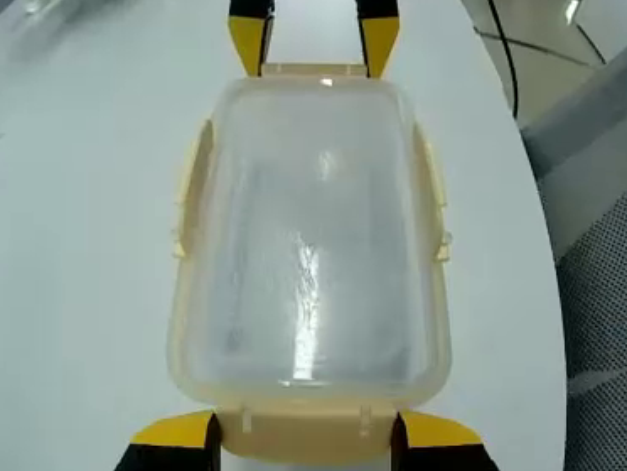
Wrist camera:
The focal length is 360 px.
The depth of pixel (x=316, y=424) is 10.9 cm.
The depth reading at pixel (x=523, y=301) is 21.7 cm.
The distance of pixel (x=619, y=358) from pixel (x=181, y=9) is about 61.8 cm.
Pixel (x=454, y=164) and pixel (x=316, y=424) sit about 22.9 cm from each other.
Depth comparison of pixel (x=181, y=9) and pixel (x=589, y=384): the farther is pixel (x=181, y=9).
